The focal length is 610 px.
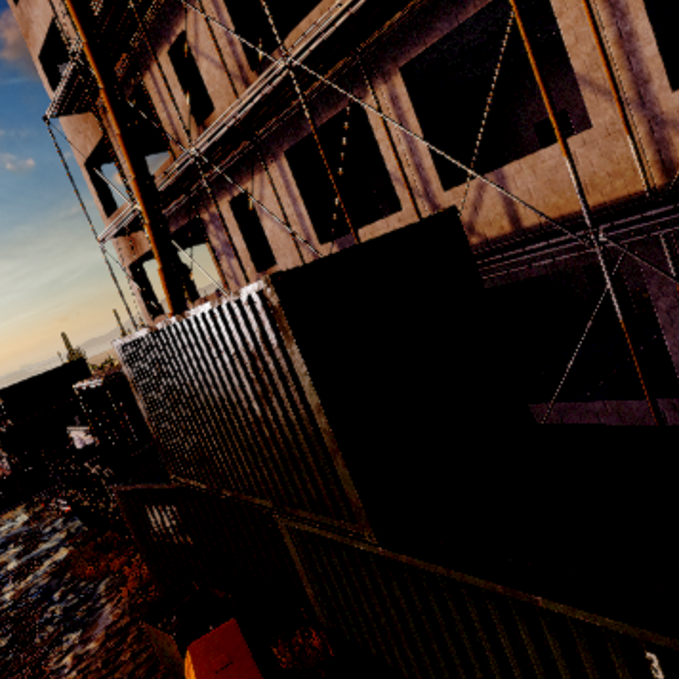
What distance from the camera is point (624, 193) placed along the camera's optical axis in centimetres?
794

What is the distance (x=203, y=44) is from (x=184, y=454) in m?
9.73

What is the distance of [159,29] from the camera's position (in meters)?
15.3

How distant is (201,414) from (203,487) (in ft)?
5.88

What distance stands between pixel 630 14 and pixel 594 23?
42 cm

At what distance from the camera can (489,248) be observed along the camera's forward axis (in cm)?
973

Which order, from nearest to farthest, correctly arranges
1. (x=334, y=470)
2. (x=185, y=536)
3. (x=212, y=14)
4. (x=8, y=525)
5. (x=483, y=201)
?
(x=334, y=470)
(x=483, y=201)
(x=185, y=536)
(x=212, y=14)
(x=8, y=525)

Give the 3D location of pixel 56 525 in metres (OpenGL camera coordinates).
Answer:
(-10.02, -6.55, -22.80)

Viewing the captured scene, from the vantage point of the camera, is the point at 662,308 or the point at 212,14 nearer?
the point at 662,308

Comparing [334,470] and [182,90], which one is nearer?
[334,470]

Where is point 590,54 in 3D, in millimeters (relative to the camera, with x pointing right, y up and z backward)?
(3272, 3719, -7575)

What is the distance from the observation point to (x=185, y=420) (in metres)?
8.97

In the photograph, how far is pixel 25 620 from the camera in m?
15.2

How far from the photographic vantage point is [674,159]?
729 centimetres

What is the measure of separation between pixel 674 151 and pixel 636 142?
0.47 meters

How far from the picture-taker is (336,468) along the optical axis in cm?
569

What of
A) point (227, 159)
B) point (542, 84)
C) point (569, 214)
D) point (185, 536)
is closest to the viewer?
point (542, 84)

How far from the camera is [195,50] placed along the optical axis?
14441 millimetres

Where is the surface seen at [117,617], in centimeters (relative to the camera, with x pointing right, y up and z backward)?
(-446, -559, -1298)

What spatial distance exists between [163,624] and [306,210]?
842 centimetres

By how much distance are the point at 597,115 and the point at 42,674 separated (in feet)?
44.7

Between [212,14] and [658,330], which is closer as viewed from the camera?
[212,14]

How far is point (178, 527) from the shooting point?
11199 mm
